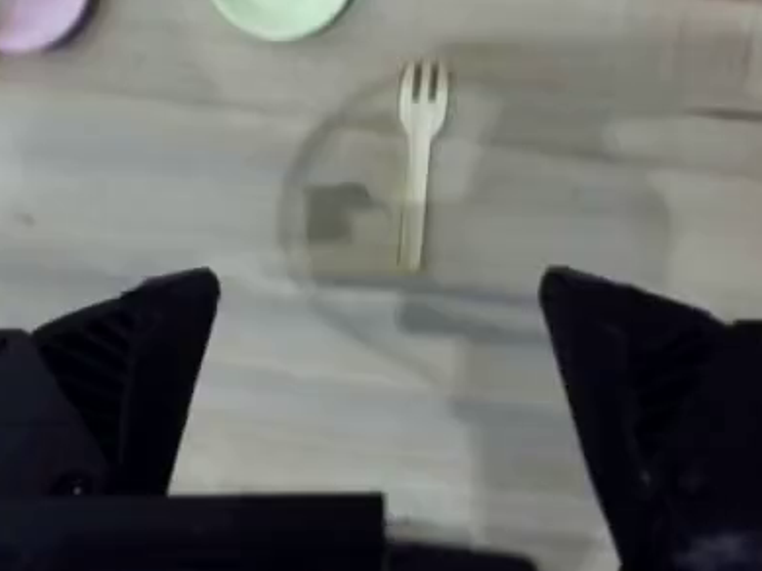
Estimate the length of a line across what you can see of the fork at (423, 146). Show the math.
True size ≈ 9.1 cm
Edge pixels: (423, 61), (423, 231)
Apparent size = 231 − 61 = 170 px
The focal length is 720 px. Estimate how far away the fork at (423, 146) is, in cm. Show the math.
Distance from the camera = focal length × true size / apparent size = 720 × 9.1 / 170 = 38.5 cm
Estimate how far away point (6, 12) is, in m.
0.37
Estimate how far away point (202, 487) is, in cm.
43.1
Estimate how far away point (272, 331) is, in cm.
40.9
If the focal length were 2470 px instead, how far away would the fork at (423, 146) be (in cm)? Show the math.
Distance from the camera = focal length × true size / apparent size = 2470 × 9.1 / 170 = 132.2 cm
